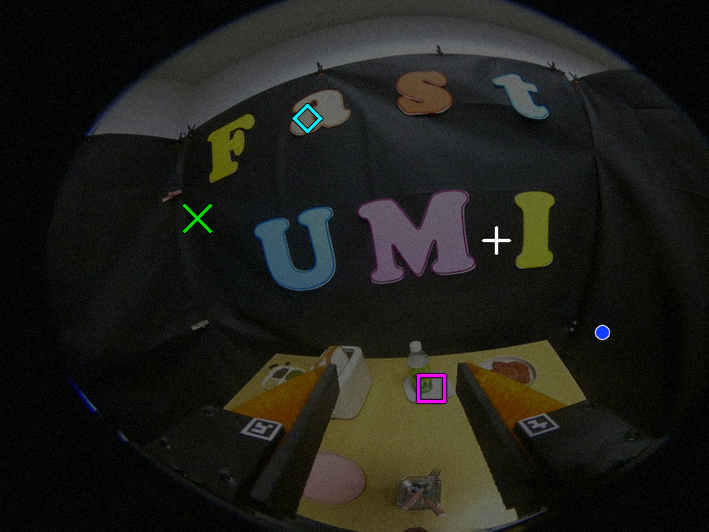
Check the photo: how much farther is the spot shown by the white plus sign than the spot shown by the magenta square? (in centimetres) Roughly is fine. 11 cm
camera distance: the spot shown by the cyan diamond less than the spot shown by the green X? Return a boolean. true
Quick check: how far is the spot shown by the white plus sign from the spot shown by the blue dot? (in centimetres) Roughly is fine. 66 cm
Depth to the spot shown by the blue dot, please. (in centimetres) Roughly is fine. 54 cm
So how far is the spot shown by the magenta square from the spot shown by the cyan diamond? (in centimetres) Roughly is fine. 113 cm
